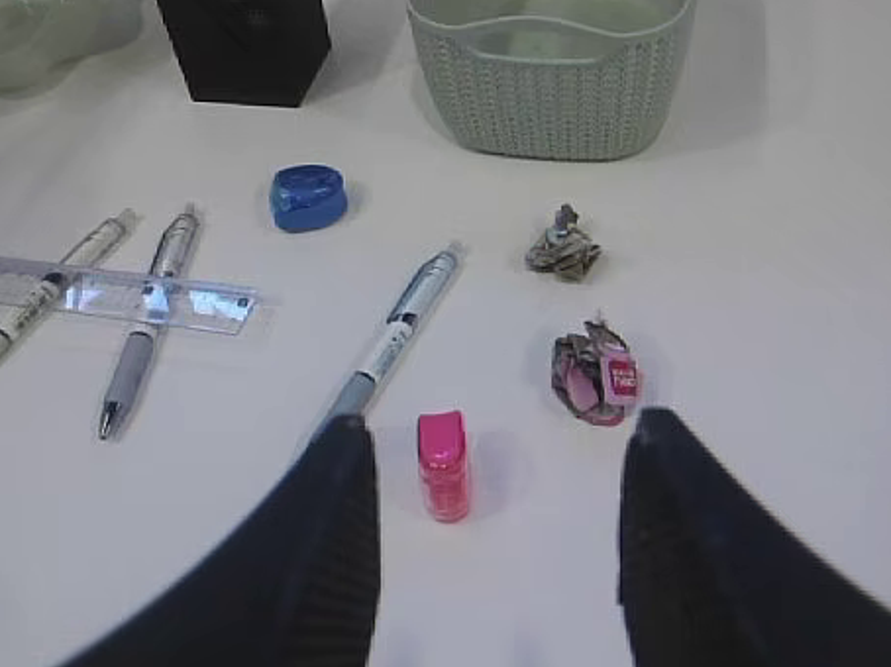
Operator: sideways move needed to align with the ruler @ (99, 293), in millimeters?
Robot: It comes to 193 millimeters left.
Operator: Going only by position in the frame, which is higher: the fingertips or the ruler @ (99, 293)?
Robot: The ruler @ (99, 293) is higher in the frame.
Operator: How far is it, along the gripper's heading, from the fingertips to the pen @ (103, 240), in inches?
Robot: 14.7 inches forward.
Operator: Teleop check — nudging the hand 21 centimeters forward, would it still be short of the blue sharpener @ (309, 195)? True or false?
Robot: true
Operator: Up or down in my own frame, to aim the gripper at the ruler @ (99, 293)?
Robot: In the gripper's own frame, the vertical direction toward the ruler @ (99, 293) is down.
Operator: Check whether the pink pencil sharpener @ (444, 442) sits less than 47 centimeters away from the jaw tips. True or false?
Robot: true
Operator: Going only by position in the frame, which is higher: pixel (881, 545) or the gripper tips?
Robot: The gripper tips are higher in the frame.
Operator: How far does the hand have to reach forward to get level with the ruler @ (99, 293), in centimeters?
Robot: Approximately 34.0 centimeters.
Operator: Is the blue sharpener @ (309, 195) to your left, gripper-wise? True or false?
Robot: true
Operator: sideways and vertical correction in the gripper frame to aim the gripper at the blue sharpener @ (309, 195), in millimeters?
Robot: Move the gripper 90 millimeters left and 117 millimeters down.
